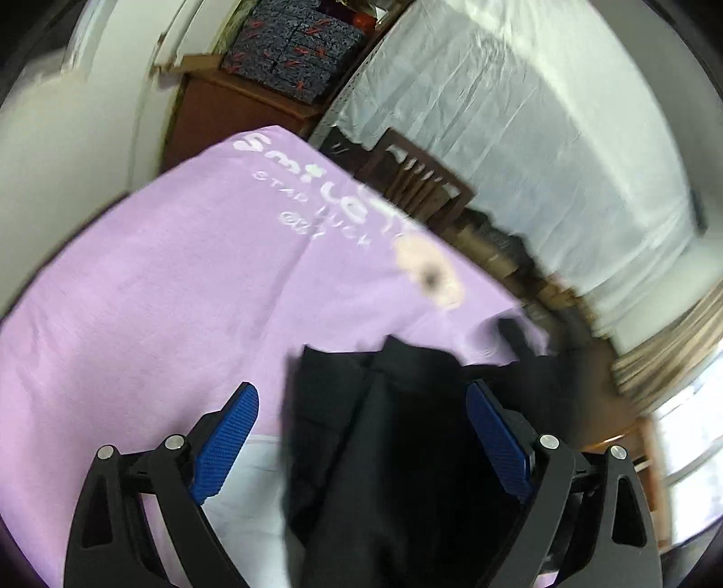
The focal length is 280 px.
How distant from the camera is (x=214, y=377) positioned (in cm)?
16.6

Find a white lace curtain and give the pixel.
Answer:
(519, 135)

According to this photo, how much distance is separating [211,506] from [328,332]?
0.176 meters

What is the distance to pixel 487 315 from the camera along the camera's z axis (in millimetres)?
492

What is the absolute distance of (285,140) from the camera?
15.58 inches

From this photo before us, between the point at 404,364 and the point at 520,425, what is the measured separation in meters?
0.158

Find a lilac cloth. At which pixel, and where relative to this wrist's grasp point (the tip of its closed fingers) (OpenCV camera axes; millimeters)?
(181, 253), offset (-155, -82, 68)

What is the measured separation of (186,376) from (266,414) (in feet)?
0.201

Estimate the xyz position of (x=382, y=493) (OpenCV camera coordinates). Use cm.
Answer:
(1.4, 12.9, 16.3)

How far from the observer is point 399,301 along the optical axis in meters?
0.342

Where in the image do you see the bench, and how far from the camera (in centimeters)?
[135,307], 15.1 centimeters

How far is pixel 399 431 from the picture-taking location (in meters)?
0.194

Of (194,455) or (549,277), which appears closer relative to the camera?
(194,455)

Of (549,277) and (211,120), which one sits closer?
(211,120)

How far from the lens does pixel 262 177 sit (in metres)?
0.321

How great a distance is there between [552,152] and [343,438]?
112.2 cm

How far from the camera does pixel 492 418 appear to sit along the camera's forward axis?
83mm

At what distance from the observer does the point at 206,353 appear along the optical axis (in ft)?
0.564

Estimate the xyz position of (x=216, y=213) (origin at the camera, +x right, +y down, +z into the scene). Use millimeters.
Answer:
(-150, -96, 245)

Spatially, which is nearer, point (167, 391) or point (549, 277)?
point (167, 391)

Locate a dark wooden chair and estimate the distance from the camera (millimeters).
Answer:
(415, 180), 759 millimeters
